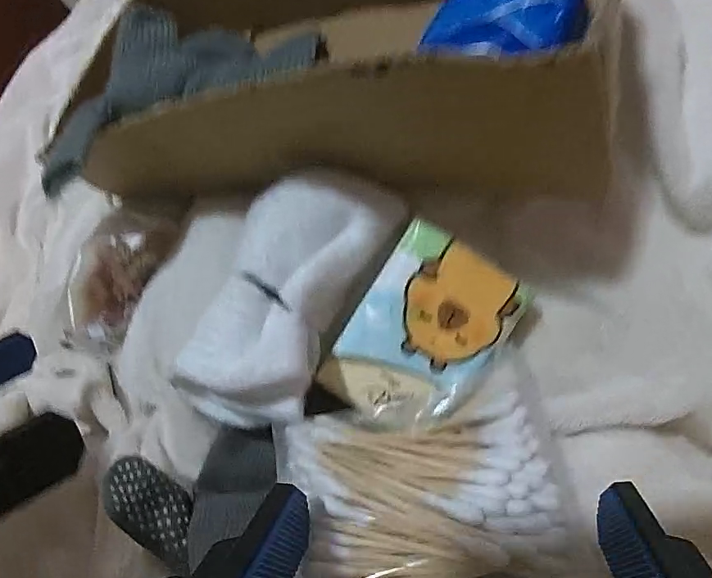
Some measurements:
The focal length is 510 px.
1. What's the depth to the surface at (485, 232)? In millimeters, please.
163 mm
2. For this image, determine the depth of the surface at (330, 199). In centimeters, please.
16.3 cm
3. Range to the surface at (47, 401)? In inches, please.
6.9 in
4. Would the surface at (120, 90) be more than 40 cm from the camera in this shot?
No
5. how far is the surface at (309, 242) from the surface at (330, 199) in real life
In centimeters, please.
1.6 cm
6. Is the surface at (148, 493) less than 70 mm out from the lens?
No
